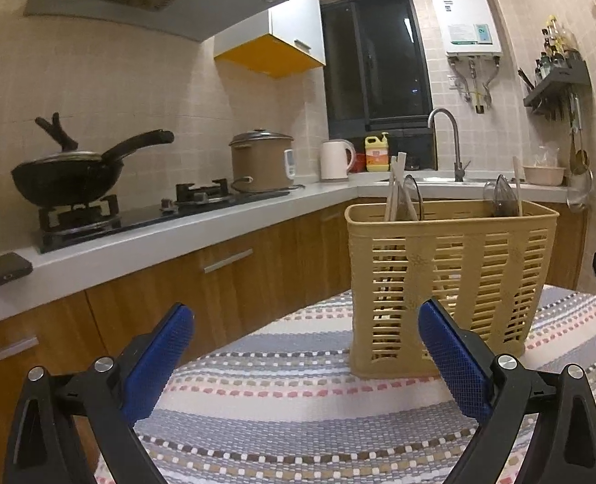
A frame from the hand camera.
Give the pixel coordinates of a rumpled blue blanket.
not in view
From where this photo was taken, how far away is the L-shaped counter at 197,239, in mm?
485
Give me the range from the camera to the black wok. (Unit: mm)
429
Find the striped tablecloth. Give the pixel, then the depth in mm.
307,404, 211 millimeters
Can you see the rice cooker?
yes
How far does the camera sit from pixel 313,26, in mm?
1226
